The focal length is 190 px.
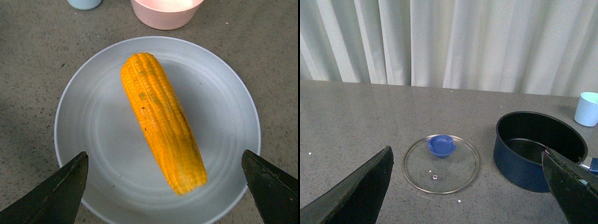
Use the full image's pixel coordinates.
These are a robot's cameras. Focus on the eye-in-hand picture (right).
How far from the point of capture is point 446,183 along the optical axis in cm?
37.0

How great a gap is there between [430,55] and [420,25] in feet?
0.357

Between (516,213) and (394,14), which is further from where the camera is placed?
(394,14)

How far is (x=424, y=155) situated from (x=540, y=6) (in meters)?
0.574

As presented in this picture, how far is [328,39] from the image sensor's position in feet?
2.350

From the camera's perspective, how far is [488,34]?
2.053ft

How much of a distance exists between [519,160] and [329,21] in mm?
752

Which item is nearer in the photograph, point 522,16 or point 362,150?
point 362,150

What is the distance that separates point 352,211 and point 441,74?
2.291ft

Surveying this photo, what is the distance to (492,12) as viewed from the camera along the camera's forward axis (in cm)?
58.6

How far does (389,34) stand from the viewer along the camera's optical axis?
63.7cm

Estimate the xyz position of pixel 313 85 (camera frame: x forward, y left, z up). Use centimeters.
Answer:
(76.8, 56.5, 12.2)

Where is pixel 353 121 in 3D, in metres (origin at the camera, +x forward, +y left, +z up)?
(0.554, 0.286, -0.018)

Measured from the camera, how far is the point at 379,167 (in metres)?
0.083

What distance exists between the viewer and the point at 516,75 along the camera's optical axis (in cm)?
69.4

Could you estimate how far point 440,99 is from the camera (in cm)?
68.1

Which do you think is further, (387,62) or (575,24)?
(387,62)
